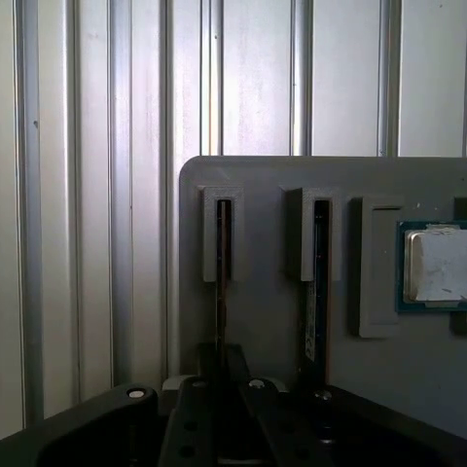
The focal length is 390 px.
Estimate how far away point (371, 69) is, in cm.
16.8
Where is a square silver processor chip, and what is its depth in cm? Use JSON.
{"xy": [443, 253], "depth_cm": 15.4}
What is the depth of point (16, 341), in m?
0.170
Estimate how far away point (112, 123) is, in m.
0.167
